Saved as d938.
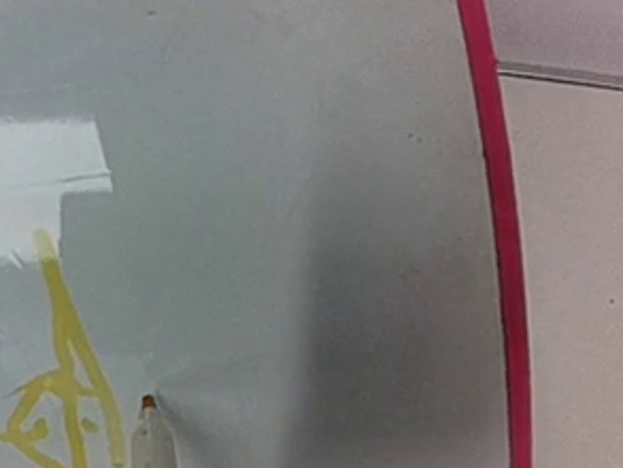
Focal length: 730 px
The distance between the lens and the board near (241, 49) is 14.5 centimeters.
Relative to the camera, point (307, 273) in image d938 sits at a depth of 15.9 centimeters.
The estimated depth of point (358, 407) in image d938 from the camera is 17.0 centimeters.
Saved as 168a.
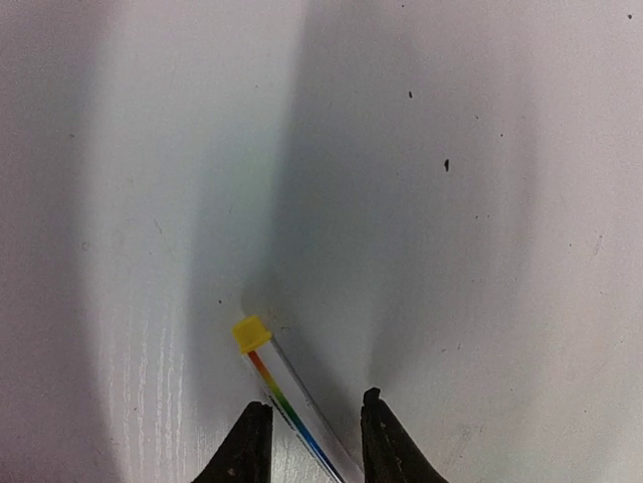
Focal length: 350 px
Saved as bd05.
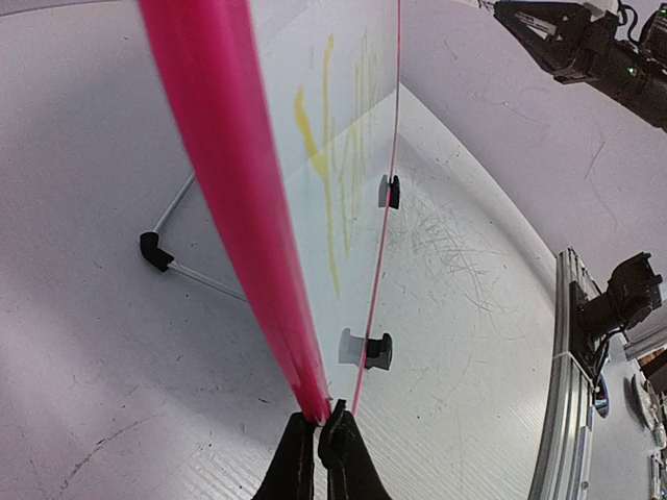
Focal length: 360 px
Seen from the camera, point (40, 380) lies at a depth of 12.3 centimeters.
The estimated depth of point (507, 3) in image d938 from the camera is 44.2 centimeters.
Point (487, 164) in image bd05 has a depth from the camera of 63.3 centimeters.
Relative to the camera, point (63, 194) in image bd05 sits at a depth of 17.7 centimeters.
